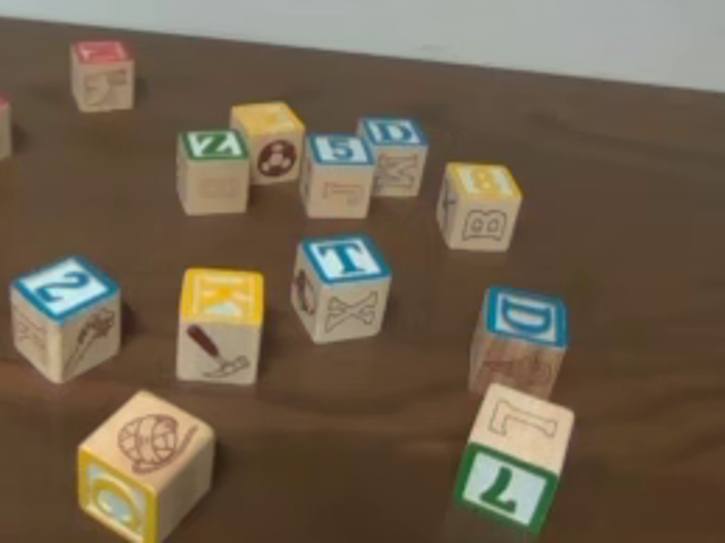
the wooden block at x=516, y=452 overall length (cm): 4.1
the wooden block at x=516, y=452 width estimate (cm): 2.9
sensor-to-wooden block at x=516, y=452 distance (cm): 28.7
